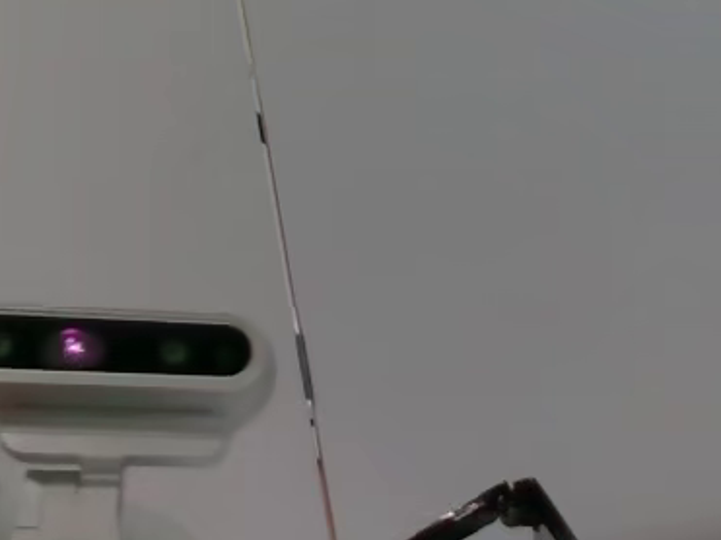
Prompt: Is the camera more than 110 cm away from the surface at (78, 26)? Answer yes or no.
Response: no

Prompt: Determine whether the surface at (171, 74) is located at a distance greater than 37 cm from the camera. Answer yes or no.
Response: yes

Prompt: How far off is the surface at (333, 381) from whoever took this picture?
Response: 79.4 cm

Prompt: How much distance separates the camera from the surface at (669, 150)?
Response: 79.2 cm

